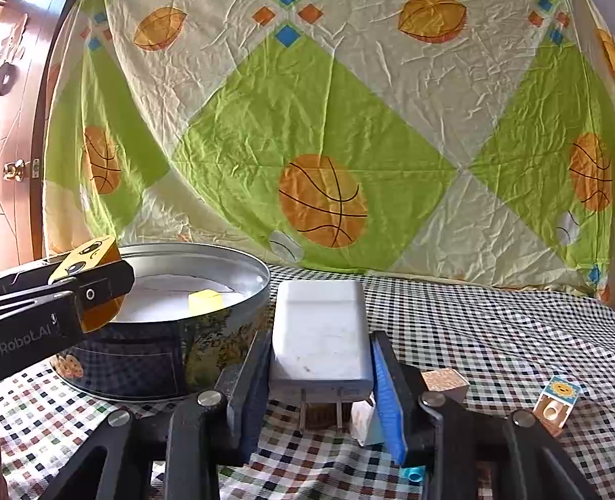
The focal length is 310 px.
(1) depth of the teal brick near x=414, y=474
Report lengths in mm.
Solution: 140 mm.
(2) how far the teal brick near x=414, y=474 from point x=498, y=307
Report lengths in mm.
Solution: 370 mm.
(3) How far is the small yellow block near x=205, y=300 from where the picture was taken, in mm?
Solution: 318 mm.
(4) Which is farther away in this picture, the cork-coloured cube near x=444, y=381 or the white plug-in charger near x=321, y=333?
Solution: The cork-coloured cube.
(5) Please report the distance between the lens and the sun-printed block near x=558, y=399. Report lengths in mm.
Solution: 157 mm.
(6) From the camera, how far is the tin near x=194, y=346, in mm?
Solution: 206 mm.
